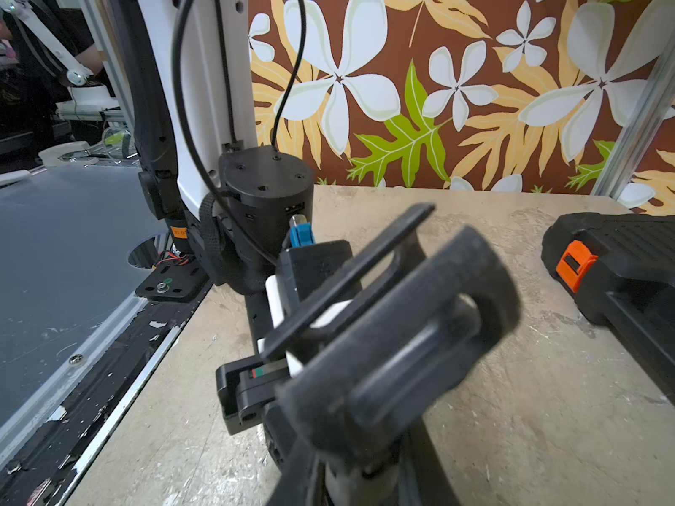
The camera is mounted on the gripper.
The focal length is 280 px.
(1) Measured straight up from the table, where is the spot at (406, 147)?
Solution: ~0.063 m
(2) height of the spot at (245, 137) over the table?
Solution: ~0.192 m
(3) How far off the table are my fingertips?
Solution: ~0.154 m
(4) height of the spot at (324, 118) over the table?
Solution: ~0.113 m
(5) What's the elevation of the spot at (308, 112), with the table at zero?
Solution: ~0.123 m
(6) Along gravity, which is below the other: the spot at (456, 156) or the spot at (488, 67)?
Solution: the spot at (456, 156)
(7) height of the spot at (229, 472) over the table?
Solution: ~0.000 m
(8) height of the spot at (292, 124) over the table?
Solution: ~0.098 m
